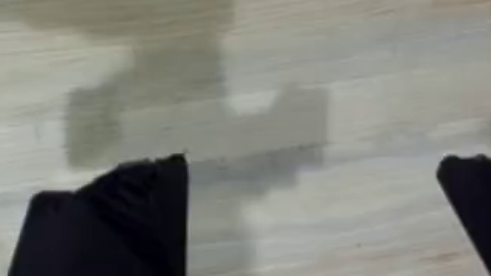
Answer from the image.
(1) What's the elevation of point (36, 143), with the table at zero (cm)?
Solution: 0.0
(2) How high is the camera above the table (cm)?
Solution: 41.0
